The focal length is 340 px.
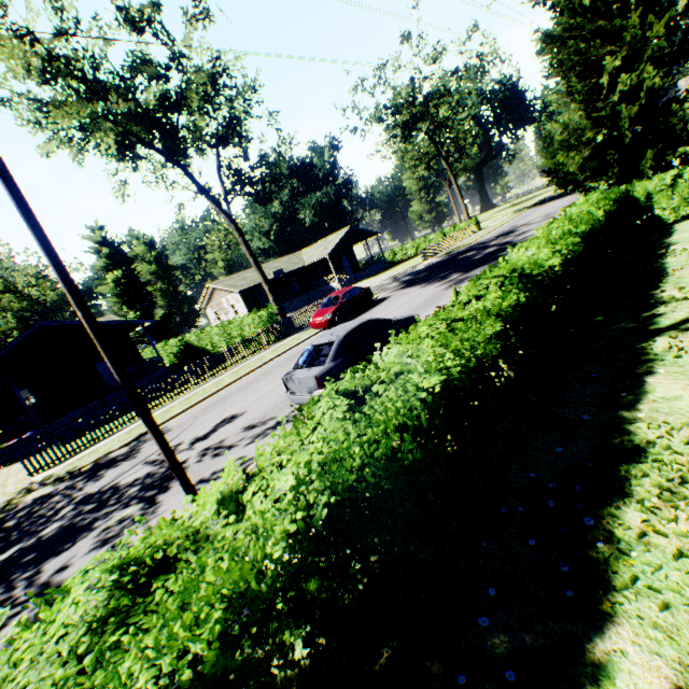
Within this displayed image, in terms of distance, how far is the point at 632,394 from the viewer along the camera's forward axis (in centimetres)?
506

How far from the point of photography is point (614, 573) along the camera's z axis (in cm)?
303

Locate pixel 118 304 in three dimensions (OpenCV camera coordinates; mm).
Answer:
(-41082, -7354, 62750)

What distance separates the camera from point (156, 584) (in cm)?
231

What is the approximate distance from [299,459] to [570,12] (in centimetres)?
2264

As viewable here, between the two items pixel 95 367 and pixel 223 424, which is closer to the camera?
pixel 223 424

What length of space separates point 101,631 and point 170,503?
611 centimetres

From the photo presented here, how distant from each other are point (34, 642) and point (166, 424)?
13.2 meters

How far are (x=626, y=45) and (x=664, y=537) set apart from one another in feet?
66.3

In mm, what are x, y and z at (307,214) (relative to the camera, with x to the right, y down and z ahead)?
(-6098, -21299, 56562)

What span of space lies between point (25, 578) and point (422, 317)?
13.4m

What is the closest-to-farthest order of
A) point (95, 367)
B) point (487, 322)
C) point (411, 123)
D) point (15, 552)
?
point (487, 322)
point (15, 552)
point (95, 367)
point (411, 123)

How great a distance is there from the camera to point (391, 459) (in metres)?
2.94

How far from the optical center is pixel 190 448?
10.3 meters

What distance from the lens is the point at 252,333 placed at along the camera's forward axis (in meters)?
23.0

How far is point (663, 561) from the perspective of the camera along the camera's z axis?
2973 mm

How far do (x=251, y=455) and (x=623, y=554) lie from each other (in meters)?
6.96

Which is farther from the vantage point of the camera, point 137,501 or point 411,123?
point 411,123

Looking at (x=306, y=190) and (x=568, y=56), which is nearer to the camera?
(x=568, y=56)

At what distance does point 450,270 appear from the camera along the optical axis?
22.8m

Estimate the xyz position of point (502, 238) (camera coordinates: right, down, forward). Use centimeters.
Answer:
(1288, -866, 2814)

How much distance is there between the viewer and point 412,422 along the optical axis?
11.2ft

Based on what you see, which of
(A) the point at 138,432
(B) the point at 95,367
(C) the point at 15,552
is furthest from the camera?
(B) the point at 95,367
